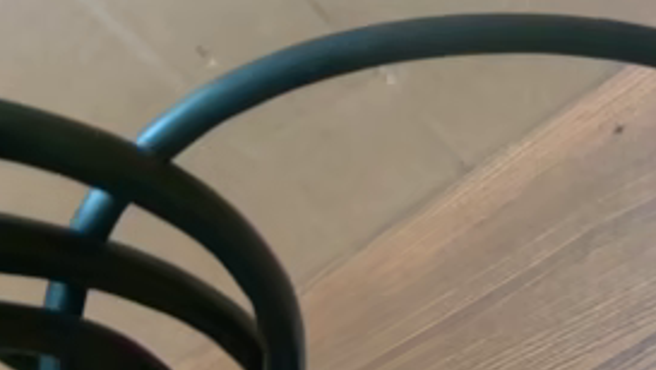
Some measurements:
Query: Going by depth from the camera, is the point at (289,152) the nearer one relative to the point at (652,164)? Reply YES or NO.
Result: NO
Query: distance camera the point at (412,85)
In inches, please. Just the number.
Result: 25.9
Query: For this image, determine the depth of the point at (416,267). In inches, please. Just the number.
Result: 25.5
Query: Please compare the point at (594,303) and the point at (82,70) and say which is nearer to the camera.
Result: point at (594,303)
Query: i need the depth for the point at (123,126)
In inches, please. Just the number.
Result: 28.0
